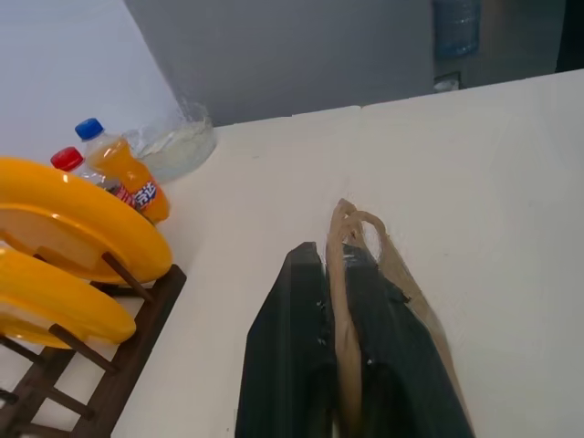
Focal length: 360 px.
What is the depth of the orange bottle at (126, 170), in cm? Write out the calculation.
True span ≈ 15.2 cm
Opposite edges: (76, 126), (169, 208)
Span in the image = √((169 − 76)² + (208 − 126)²) = 124 px
Depth = focal length × true span / span in the image = 360 × 15.2 / 124 = 44.1 cm
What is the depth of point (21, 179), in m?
0.262
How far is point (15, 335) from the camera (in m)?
0.323
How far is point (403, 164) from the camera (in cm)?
42.9
